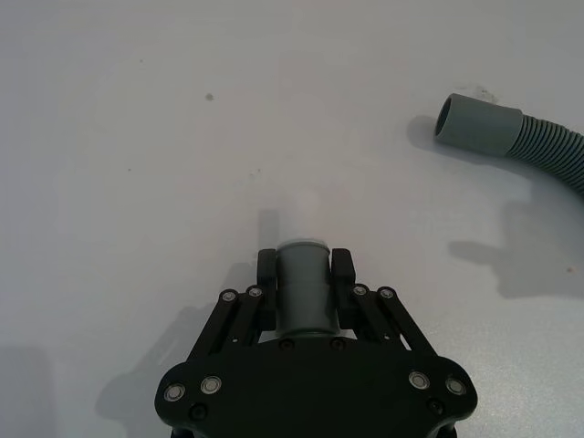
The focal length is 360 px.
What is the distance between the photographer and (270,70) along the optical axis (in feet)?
0.86

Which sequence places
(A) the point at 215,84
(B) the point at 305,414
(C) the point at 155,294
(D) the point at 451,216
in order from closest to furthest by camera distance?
(B) the point at 305,414, (C) the point at 155,294, (D) the point at 451,216, (A) the point at 215,84

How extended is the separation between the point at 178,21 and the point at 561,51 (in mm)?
305

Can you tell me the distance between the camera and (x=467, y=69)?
0.881 feet

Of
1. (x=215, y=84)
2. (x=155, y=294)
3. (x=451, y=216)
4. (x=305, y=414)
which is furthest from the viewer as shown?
(x=215, y=84)

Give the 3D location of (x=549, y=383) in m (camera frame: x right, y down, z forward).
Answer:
(0.124, 0.078, 0.170)

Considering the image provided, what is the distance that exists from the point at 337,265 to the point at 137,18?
0.857ft

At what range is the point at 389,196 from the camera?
21.6cm

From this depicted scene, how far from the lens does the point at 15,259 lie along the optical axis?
0.18 m

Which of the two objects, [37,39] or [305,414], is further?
[37,39]

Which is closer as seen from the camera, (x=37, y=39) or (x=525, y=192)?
(x=525, y=192)

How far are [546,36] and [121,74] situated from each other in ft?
1.09

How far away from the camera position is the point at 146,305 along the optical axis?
17.5 centimetres

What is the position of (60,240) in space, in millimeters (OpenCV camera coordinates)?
(-121, 10, 187)

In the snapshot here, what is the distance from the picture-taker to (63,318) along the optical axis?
168 mm

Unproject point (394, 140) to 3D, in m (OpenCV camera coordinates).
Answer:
(0.069, -0.053, 0.238)

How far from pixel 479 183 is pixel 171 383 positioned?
20.6cm

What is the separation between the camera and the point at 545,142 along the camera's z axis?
199mm

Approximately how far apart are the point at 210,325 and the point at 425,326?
4.23 inches

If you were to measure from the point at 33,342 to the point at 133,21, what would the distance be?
0.24 meters

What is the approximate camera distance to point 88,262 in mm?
183

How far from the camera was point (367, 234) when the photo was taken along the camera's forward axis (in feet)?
0.67

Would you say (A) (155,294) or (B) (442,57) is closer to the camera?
(A) (155,294)
